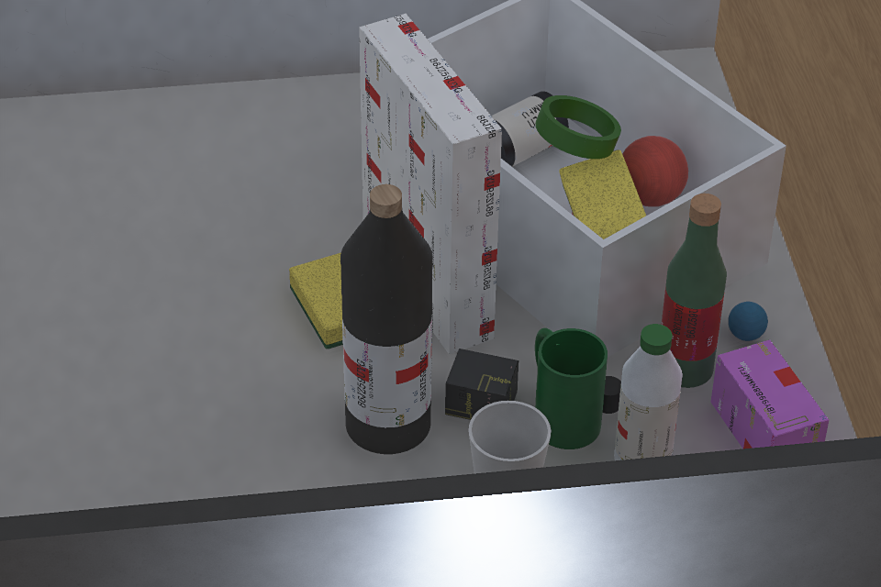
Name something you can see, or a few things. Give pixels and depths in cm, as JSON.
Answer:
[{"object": "box", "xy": [479, 382], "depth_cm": 218.0}, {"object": "ball", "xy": [748, 321], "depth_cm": 226.6}]

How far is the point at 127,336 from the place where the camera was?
90.22 inches

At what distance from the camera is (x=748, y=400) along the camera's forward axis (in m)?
2.137

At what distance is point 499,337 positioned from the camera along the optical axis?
2.296 metres

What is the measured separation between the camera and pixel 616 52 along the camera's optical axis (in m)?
2.425

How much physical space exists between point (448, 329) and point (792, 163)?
1.693 m

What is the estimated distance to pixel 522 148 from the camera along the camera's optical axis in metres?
2.459

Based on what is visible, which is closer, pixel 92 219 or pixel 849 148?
pixel 92 219

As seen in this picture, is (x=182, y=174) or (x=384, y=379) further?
(x=182, y=174)

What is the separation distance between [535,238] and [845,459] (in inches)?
33.23

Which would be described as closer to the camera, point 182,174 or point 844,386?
point 182,174

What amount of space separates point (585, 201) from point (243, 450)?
0.461m

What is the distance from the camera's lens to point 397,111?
2.184 m

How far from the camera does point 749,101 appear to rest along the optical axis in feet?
12.904

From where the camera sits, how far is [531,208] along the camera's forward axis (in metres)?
2.225

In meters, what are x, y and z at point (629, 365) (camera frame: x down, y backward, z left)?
(0.070, -2.080, -0.183)

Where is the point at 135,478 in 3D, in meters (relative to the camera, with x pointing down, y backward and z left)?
(0.185, -2.146, 0.306)

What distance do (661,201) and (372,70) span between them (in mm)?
371
